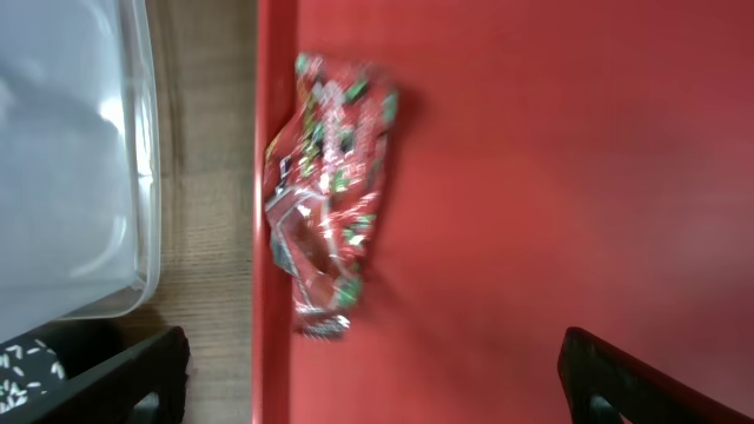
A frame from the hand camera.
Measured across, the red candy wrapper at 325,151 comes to 5.2 cm.
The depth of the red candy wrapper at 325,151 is 17.3 cm.
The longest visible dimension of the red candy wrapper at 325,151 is 13.5 cm.
